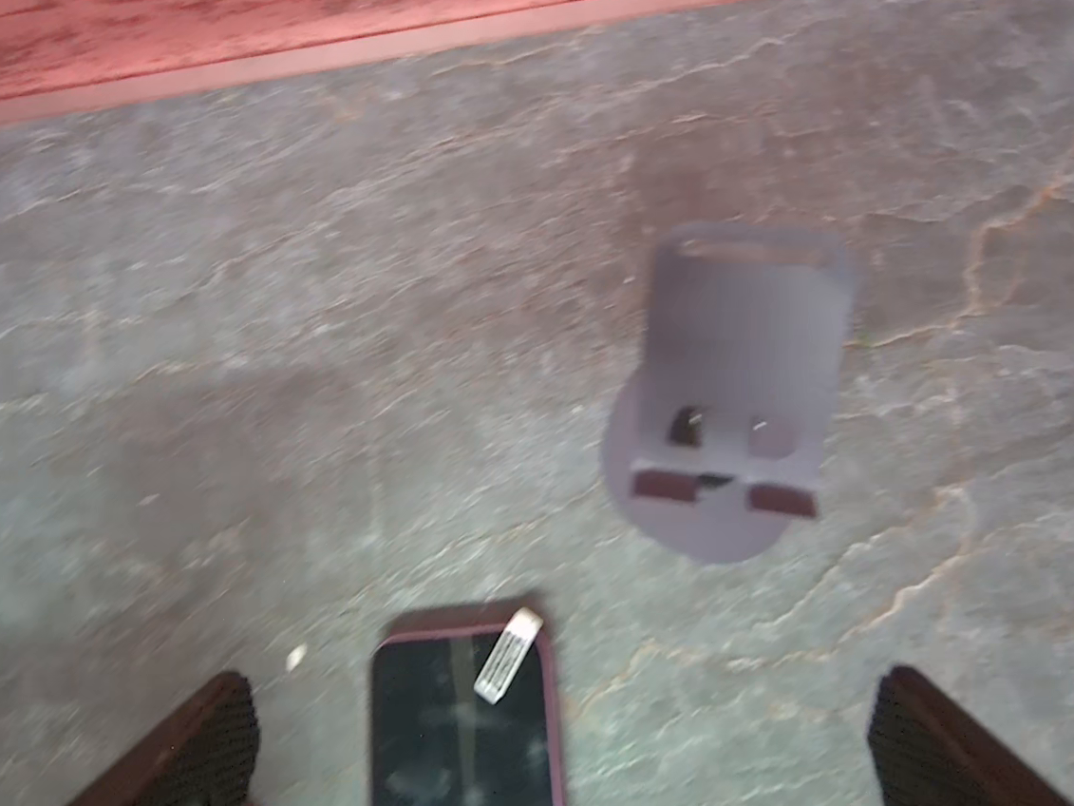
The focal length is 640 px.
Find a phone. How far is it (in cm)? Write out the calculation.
Location: (466, 776)
Opposite edges: (371, 776), (562, 776)
Size in pixels = 562 - 371 = 191 px
Real size ≈ 7.1 cm
Distance = focal length · real size / size in pixels = 640 · 7.1 / 191 = 23.8 cm
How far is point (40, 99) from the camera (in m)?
0.370
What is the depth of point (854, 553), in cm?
25.3
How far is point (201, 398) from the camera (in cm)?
30.2
